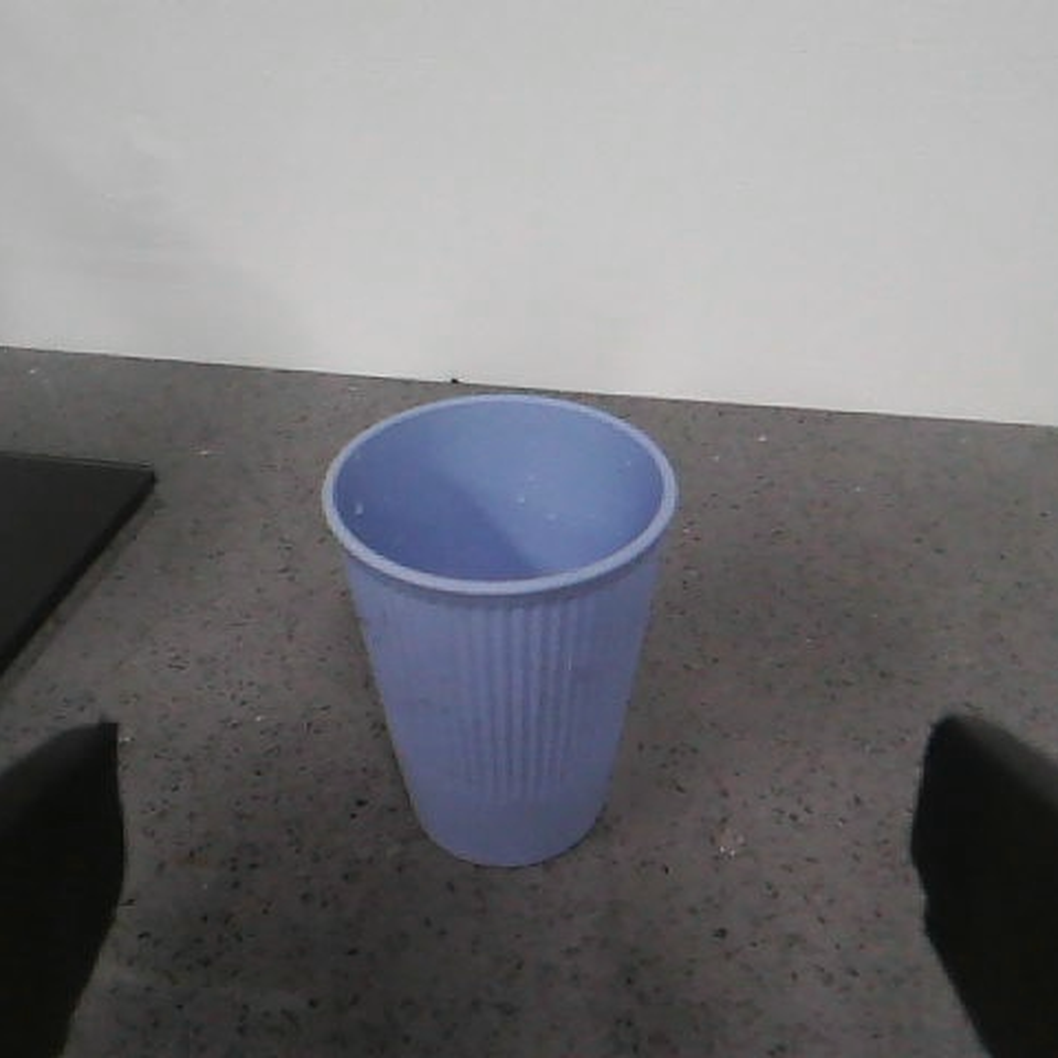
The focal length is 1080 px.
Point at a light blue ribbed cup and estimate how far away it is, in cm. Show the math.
Location: (497, 523)
Edge pixels: (471, 397), (594, 817)
Size in pixels = sqrt((594 - 471)^2 + (817 - 397)^2) = 438 px
True size: about 11.6 cm
Depth = focal length * true size / size in pixels = 1080 * 11.6 / 438 = 28.6 cm
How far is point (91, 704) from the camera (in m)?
0.34
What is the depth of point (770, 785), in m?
0.31
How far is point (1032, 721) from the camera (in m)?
0.33
